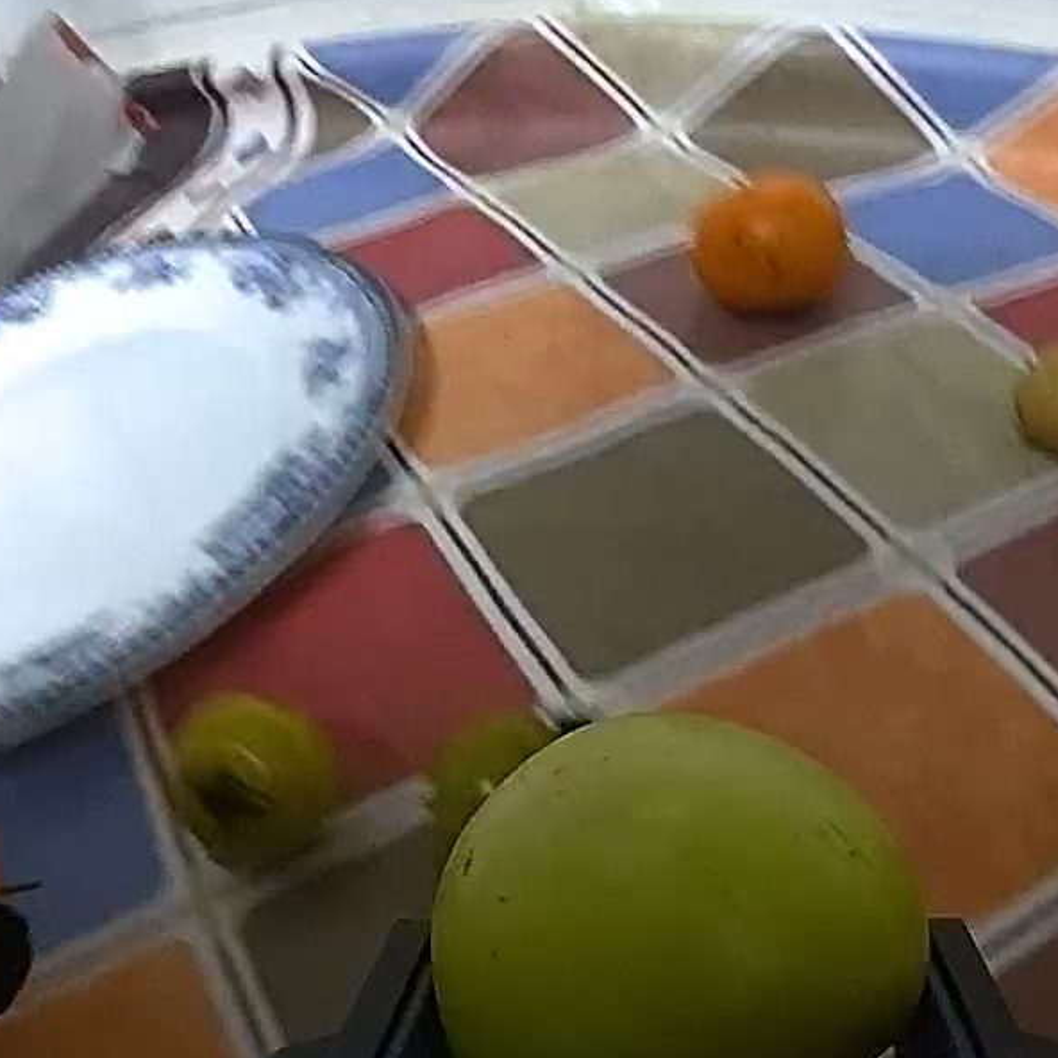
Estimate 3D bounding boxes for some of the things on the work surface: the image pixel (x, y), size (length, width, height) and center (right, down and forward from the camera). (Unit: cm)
- small green fruit: [254, 780], [2.6, 2.3, 2.5], [-4.6, 4.5, 18.2] cm

